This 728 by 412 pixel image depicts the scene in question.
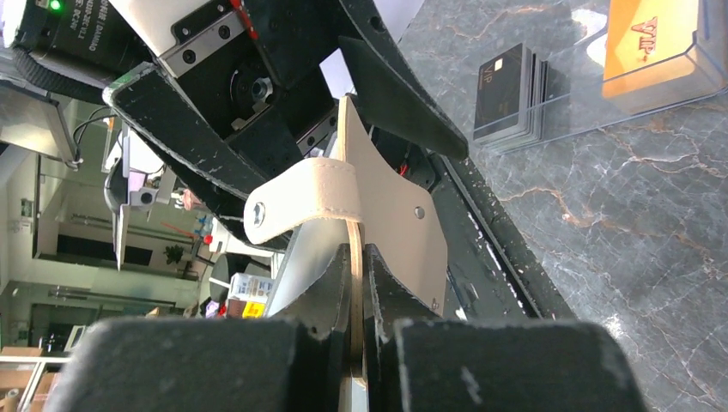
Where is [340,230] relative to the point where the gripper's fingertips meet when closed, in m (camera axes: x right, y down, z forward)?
(-0.008, -0.008, 0.001)

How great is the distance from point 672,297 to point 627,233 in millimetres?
52

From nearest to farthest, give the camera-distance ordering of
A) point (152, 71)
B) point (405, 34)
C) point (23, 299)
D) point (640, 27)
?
point (152, 71) → point (640, 27) → point (405, 34) → point (23, 299)

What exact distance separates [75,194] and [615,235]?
5170 millimetres

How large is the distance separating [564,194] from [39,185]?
206.99 inches

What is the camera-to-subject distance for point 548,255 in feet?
1.06

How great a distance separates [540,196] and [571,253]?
6.2 cm

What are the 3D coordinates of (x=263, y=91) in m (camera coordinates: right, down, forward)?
(-0.052, -0.061, 0.194)

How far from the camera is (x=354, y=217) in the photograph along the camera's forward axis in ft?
0.39

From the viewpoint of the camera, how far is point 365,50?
0.19 meters

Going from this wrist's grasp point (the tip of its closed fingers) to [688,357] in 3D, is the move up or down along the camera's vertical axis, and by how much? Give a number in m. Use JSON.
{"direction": "down", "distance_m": 0.075}

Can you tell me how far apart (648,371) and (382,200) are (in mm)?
227

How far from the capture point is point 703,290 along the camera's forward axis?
0.23 meters

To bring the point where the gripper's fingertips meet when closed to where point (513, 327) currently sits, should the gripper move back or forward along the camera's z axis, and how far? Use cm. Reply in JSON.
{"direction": "back", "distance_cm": 11.6}

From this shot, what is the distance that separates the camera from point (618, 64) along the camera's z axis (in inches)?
10.59

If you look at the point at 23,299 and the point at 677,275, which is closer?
the point at 677,275

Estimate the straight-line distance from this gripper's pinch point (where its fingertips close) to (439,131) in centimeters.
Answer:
8.2

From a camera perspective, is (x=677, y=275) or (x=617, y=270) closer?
(x=677, y=275)

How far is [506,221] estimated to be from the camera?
371mm

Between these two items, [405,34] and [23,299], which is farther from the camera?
[23,299]

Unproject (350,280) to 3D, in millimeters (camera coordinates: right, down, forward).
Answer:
(-3, 20, 104)

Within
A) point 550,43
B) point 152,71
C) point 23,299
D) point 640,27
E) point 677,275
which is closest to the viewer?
point 152,71

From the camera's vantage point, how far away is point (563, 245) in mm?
313

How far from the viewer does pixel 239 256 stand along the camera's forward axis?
6.867 ft

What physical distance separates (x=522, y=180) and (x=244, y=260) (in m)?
1.99

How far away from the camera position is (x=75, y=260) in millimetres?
4202

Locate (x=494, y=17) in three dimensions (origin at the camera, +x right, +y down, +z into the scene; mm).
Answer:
(166, -238, 461)
